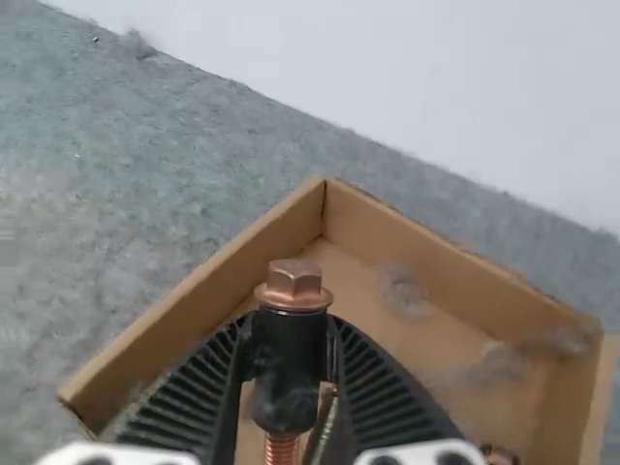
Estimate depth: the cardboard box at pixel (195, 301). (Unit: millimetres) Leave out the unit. 210
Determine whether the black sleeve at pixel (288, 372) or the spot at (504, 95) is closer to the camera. black sleeve at pixel (288, 372)
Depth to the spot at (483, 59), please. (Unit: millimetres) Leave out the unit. 275
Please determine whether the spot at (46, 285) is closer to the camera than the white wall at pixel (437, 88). yes
